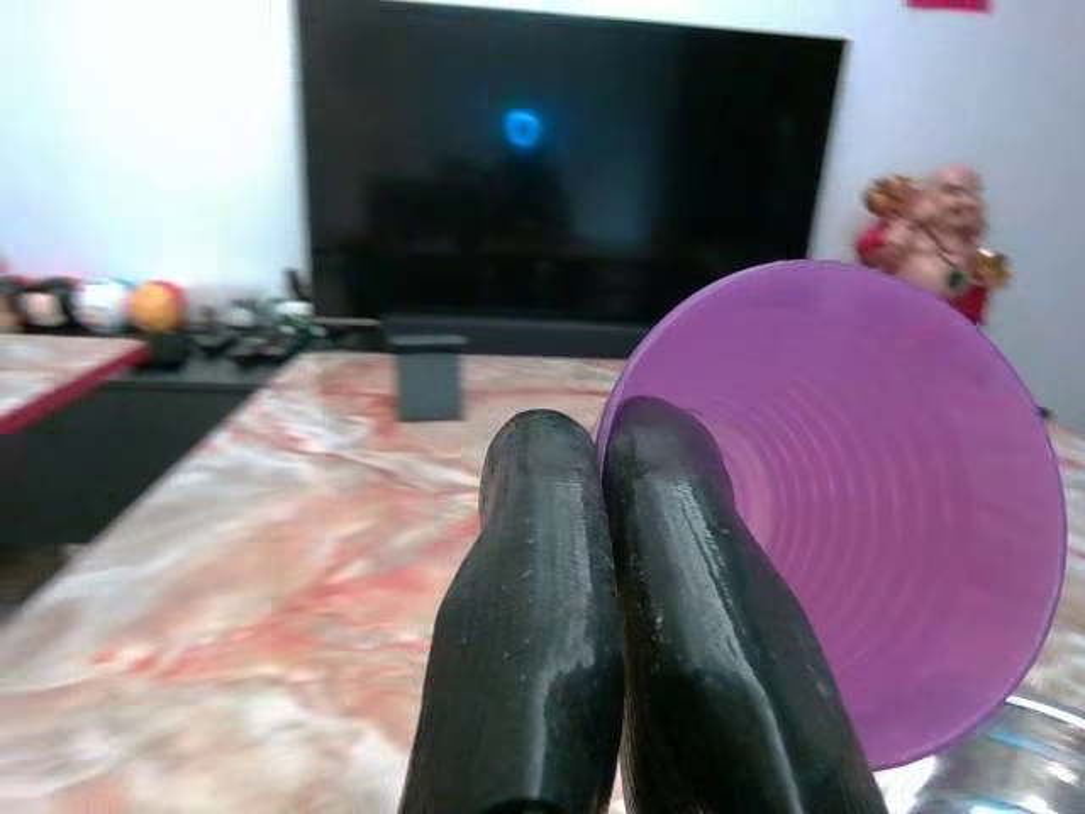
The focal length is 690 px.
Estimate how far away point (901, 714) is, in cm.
10.3
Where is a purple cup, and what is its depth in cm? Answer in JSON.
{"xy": [879, 433], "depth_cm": 13.3}
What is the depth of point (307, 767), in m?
0.289
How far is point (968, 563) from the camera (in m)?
0.115
